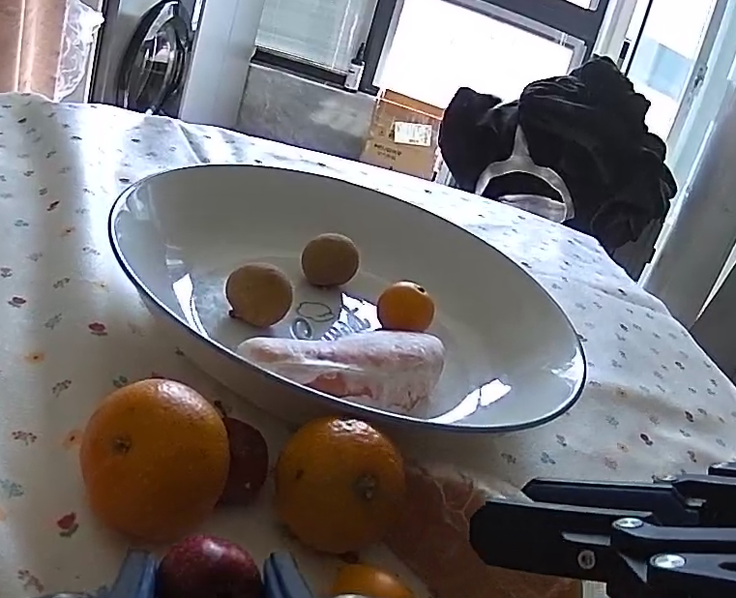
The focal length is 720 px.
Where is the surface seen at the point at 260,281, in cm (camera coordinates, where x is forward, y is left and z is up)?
(28.8, 4.3, 0.7)

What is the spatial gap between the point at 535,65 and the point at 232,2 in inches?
47.64

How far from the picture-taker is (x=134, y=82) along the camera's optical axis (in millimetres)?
1770

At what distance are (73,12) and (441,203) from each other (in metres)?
1.105

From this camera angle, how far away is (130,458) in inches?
6.75

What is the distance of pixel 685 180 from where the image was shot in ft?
4.442

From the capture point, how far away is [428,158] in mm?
2484

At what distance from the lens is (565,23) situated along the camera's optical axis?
8.631 ft

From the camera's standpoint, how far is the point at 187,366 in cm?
25.6

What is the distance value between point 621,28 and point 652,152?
1508mm

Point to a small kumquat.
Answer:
(372, 585)

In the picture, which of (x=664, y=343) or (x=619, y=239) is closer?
(x=664, y=343)

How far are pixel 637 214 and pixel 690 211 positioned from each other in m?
0.175

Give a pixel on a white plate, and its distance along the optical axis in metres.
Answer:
(513, 373), 0.310 metres

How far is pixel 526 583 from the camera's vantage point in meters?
0.191

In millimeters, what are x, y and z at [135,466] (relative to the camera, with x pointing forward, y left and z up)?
(170, 58, -42)

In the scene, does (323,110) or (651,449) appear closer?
(651,449)

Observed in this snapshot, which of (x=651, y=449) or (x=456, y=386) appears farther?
(x=651, y=449)

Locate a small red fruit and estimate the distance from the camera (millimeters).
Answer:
(210, 587), 126 millimeters

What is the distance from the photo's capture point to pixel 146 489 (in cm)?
17.0

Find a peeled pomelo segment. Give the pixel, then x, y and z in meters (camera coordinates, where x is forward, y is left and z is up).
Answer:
(348, 363), at (0.256, 0.007, -0.023)
